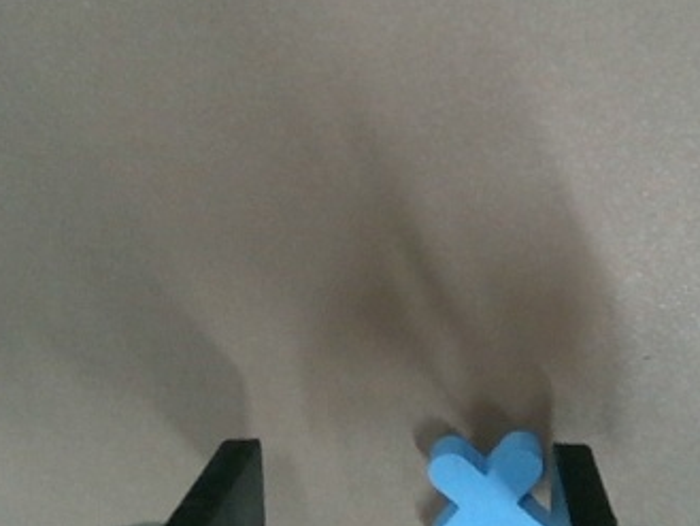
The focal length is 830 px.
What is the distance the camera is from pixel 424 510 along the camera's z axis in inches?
6.68

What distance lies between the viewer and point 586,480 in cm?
14.1

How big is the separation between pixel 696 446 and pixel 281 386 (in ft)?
0.271

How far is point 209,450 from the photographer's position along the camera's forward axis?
0.569 ft

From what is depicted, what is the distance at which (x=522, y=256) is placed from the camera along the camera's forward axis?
15.3cm

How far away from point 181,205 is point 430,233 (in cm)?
4.7

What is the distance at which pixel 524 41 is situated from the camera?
143 mm

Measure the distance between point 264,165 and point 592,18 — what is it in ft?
0.216

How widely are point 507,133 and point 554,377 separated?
48 mm

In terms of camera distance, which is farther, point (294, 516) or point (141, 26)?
point (294, 516)

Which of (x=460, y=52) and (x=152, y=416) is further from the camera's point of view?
(x=152, y=416)

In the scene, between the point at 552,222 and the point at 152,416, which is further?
the point at 152,416

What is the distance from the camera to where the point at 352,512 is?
0.565 ft

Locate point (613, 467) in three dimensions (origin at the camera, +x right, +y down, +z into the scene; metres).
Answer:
(0.052, 0.041, 0.161)

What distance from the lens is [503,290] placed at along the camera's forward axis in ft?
0.510

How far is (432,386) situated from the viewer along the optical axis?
0.163m

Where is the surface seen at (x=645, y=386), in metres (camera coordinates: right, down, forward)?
(0.057, 0.024, 0.156)

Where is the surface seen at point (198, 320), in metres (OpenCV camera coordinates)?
(-0.029, 0.011, 0.167)

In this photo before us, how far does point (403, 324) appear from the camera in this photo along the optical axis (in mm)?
160

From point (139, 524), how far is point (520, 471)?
0.079 m

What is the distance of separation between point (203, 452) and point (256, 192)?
5.5 centimetres
